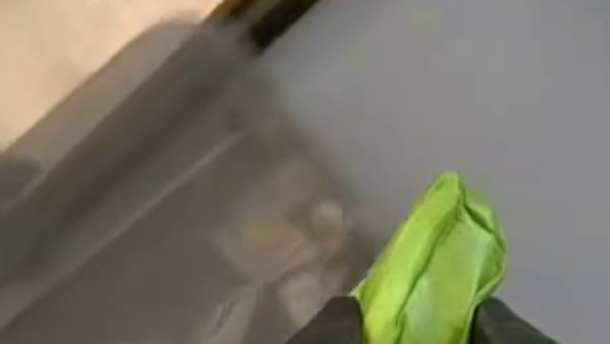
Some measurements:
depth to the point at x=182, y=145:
311 millimetres
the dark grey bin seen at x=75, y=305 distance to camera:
318 millimetres
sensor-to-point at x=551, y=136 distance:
255 millimetres
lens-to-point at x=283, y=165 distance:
294 millimetres
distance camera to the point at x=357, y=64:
291 millimetres
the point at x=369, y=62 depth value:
289 millimetres
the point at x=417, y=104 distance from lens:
278 millimetres
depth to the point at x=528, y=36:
266 millimetres
